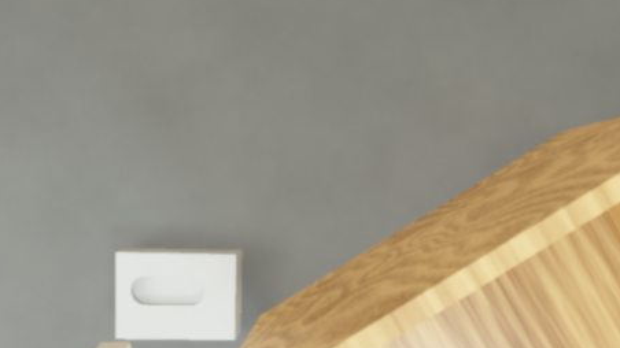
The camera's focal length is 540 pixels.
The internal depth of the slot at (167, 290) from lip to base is 6 millimetres.
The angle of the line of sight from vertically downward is 3 degrees.
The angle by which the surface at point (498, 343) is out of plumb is 90 degrees.
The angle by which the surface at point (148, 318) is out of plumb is 90 degrees.
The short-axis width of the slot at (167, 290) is 19 millimetres.
